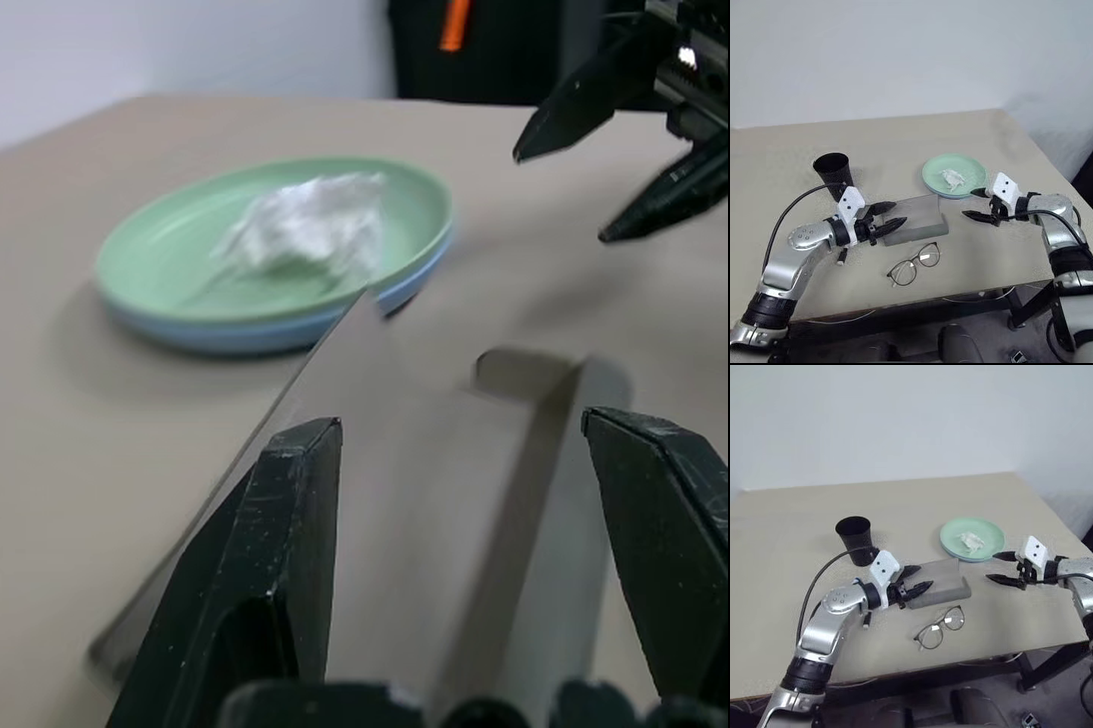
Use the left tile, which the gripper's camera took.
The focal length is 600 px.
**Question:** Guess how far the light blue plate located at (246, 334) is from the lens.
a) 26.2 cm b) 46.5 cm
**Answer:** a)

**Question:** closer one? the surface at (425, 682) / the surface at (417, 569)
a) the surface at (425, 682) b) the surface at (417, 569)
**Answer:** a)

**Question:** So how far away from us is the surface at (423, 236) in this picture?
a) 66.4 cm b) 15.7 cm c) 32.3 cm d) 136.6 cm
**Answer:** c)

**Question:** does the surface at (672, 479) exceed 10 cm in distance from the camera
a) Yes b) No
**Answer:** b)

**Question:** What's the camera depth reading for the surface at (622, 471)?
a) 3.0 cm b) 8.7 cm c) 1.8 cm d) 5.1 cm
**Answer:** b)

**Question:** Report the depth value at the surface at (530, 310).
a) 14.6 cm b) 29.7 cm c) 7.2 cm
**Answer:** b)

**Question:** The surface at (425, 682) to the light blue plate located at (246, 334), how far?
a) 4.9 cm b) 8.8 cm c) 15.8 cm d) 2.7 cm
**Answer:** c)

